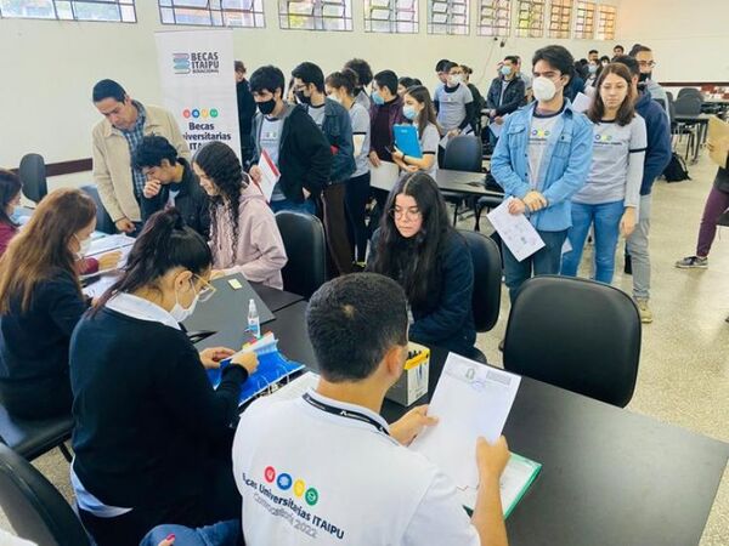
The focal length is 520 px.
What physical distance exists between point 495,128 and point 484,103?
2653 mm

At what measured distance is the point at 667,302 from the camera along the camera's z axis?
3529mm

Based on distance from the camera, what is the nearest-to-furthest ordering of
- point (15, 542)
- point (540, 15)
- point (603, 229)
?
1. point (15, 542)
2. point (603, 229)
3. point (540, 15)

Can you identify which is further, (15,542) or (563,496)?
(563,496)

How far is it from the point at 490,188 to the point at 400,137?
2.45 feet

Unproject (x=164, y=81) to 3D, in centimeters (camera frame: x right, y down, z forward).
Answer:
(-138, -132, 359)

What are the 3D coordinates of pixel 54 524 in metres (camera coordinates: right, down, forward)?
(-0.56, 0.45, 0.94)

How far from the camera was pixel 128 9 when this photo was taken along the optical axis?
177 inches

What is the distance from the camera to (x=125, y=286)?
47.0 inches

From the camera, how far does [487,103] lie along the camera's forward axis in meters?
7.40

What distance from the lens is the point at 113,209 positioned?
326 cm

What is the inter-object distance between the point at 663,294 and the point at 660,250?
3.23 ft

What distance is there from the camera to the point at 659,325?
10.6ft

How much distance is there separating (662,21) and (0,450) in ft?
51.5

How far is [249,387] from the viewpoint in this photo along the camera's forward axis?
1.47 m

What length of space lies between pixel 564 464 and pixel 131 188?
9.84 ft

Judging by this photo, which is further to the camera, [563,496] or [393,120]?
[393,120]

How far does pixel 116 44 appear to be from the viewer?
4438mm

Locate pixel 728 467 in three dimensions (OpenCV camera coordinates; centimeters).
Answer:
(143, 77, 205)

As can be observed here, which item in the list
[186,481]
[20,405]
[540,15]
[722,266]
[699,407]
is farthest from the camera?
[540,15]

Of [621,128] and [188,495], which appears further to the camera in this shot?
[621,128]

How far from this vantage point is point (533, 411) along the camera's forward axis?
51.4 inches

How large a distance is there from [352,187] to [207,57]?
131cm
